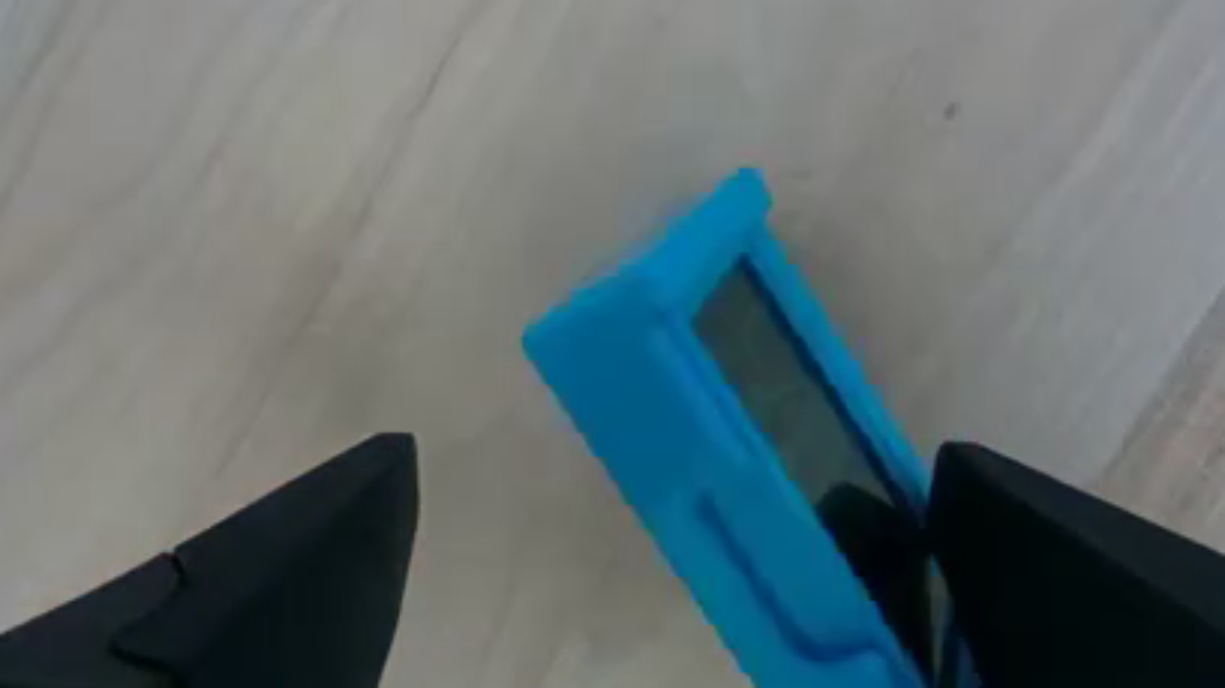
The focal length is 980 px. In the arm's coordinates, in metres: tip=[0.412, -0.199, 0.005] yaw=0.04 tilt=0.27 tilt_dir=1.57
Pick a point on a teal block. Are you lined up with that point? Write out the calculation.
Teal block: pixel (767, 512)
Where the gripper would land: (669, 479)
Gap right in the picture: about 0.006 m
Gap up in the picture: about 0.003 m
Picture right, in the arm's axes = (cos(yaw), sin(yaw)) = (cos(0.04), sin(0.04)) = (0.999, 0.040)
Picture up, in the arm's axes = (-sin(yaw), cos(yaw)) = (-0.040, 0.999)
Move = gap right * picture right + gap up * picture up = 0.006 * (0.999, 0.040) + 0.003 * (-0.040, 0.999) = (0.006, 0.003) m
Target = tip + move = (0.412, -0.199) + (0.006, 0.003) = (0.418, -0.196) m
Distance to move = sqrt(0.006^2 + 0.003^2) = 0.007 m
Lined up (within 0.02 m)? 0.007 < 0.02, so yes
